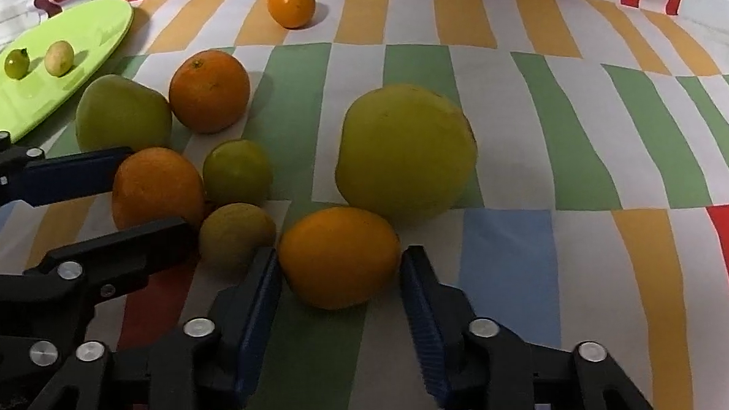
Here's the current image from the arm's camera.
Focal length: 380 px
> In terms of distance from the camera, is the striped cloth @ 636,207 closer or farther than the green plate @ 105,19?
Closer
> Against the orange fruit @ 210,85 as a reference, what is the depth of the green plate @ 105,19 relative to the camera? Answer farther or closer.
Farther
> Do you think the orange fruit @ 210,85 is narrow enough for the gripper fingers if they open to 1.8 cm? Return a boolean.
False
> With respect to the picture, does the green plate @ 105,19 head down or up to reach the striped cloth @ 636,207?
Down
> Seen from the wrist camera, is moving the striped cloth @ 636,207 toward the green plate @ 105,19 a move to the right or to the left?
Left
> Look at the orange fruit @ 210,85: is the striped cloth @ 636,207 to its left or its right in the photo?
Right
